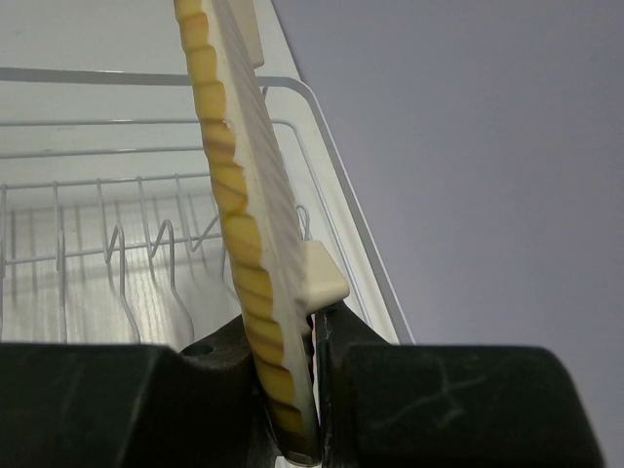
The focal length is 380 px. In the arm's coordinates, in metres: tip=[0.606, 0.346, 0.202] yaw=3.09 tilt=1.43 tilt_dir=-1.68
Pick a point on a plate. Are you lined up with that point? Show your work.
Plate: pixel (245, 224)
Spot straight below the gripper: (231, 366)
Error right in the image ≈ -0.036 m (measured parallel to the ground, though from here the point appears right of the landing spot)
Error up in the image ≈ -0.023 m (measured parallel to the ground, though from here the point appears above the landing spot)
Image right, in the arm's axes = (cos(yaw), sin(yaw)) = (cos(3.09), sin(3.09)) = (-0.999, 0.052)
Image up, in the arm's axes = (-sin(yaw), cos(yaw)) = (-0.052, -0.999)
Move = error right × image right + error up × image up = -0.036 × (-0.999, 0.052) + (-0.023) × (-0.052, -0.999) = (0.037, 0.021) m
Target = tip + move = (0.606, 0.346) + (0.037, 0.021) = (0.643, 0.367) m
Length of the move = √(0.037² + 0.021²) = 0.043 m
Lined up (within 0.02 m)? 0.043 ≥ 0.02, so no
